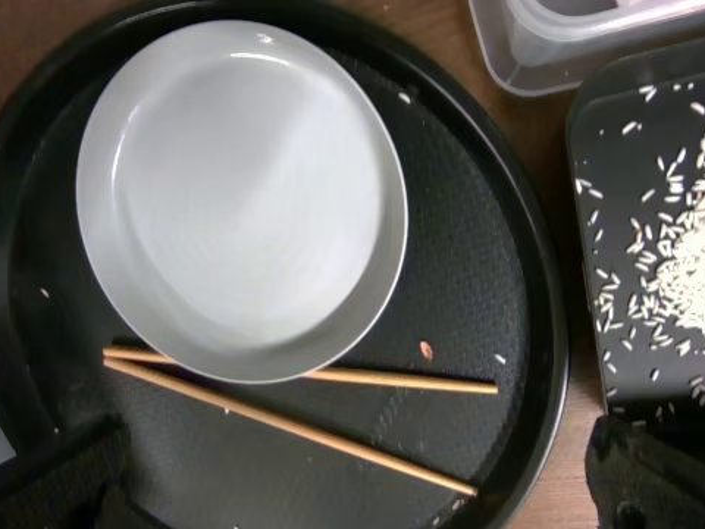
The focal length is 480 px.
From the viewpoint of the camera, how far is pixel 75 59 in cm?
25.9

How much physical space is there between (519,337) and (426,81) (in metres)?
0.135

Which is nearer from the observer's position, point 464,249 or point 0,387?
point 464,249

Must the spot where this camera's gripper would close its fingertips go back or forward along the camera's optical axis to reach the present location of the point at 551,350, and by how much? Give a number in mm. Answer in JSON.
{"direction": "forward", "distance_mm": 136}

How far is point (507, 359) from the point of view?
9.78 inches

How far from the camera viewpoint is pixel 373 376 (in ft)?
0.877

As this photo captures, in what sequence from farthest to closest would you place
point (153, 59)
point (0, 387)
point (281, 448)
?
point (0, 387)
point (281, 448)
point (153, 59)

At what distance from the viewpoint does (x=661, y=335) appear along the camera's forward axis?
0.756 ft

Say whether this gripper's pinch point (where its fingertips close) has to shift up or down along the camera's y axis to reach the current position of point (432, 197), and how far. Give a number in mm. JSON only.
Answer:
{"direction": "up", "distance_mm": 68}

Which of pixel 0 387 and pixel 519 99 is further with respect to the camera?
pixel 0 387

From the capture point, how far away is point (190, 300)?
11.21 inches

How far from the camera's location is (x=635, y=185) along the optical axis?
8.67 inches

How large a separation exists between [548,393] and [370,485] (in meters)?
0.119

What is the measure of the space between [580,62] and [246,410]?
10.20 inches

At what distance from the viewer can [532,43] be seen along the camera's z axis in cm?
21.1

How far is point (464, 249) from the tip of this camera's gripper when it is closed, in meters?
0.164

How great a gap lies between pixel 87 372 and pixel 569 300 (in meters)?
0.300

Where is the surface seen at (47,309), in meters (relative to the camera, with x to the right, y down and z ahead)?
(-0.201, 0.030, 0.313)

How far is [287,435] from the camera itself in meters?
0.289

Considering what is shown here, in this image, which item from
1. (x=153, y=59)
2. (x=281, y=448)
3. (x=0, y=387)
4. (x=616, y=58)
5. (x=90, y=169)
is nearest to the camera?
(x=616, y=58)

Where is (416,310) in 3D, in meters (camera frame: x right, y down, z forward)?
(0.034, 0.025, 0.255)

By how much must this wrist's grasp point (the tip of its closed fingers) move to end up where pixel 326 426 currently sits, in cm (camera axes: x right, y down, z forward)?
(-1.6, 6.1, 18.7)

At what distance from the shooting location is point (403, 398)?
26.7cm

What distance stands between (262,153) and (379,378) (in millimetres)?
139

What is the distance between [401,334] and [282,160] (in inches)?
4.46

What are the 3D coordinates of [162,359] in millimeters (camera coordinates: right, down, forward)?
(-118, 59, 296)

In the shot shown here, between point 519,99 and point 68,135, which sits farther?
point 68,135
